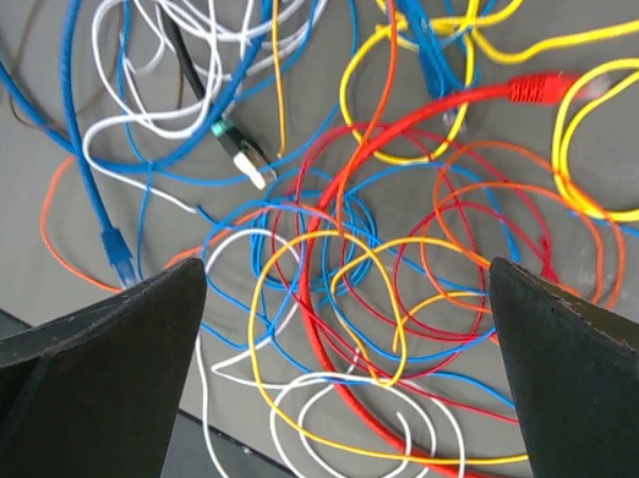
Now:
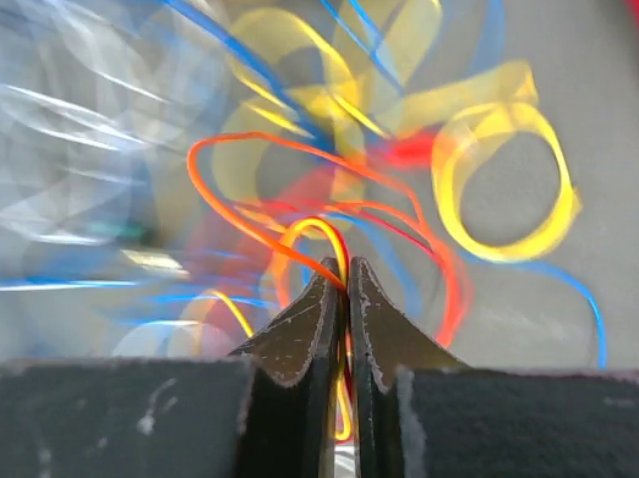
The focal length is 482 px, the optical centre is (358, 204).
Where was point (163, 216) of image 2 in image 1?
[256, 120]
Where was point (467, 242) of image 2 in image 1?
[574, 196]
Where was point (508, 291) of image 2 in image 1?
[610, 257]
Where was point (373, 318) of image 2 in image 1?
on the gripper
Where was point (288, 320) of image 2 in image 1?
on the gripper
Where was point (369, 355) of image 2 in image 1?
on the gripper
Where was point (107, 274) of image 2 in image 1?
[193, 170]
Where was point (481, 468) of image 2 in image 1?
on the gripper
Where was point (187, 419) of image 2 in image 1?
on the gripper
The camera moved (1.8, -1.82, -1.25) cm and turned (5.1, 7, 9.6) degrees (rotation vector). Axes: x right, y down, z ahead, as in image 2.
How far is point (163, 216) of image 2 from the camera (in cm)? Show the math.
In image 1: (256, 120)
Lens distortion: small
With the camera's turn undone = (256, 120) rotated by (-5.1, -7, -9.6) degrees = (185, 185)
Parallax in y = 185 - 216 = -31 px
Pixels from centre = 185 - 204 = -19 px
Depth = (focal length * move down - pixels from centre * move ahead) / parallax = (482 * (-1.82) - (-19) * (-1.25)) / (-31) = (-877.24 - 23.75) / (-31) = -900.99 / (-31) = 29.1 cm
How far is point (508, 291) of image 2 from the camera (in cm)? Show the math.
In image 1: (610, 257)
Lens distortion: small
With the camera's turn undone = (610, 257) rotated by (-5.1, -7, -9.6) degrees = (550, 260)
Parallax in x = 550 - 508 = 42 px
Pixels from centre = 550 - 358 = 192 px
Depth = (focal length * move right - pixels from centre * move ahead) / parallax = (482 * 1.8 - 192 * (-1.25)) / 42 = (867.6 - (-240)) / 42 = 1107.6 / 42 = 26.4 cm
